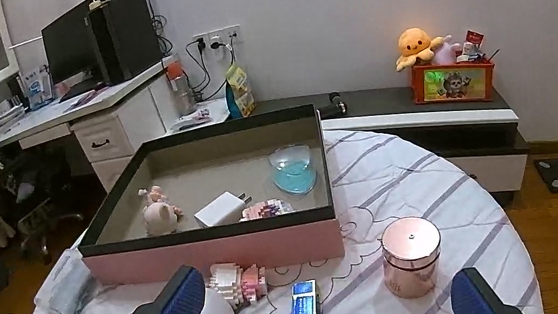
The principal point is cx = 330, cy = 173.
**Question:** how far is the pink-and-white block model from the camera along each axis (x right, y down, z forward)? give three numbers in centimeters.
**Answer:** (-7.3, 8.7, 27.5)

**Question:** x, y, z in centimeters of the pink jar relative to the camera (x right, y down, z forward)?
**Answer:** (6.1, 5.4, 22.9)

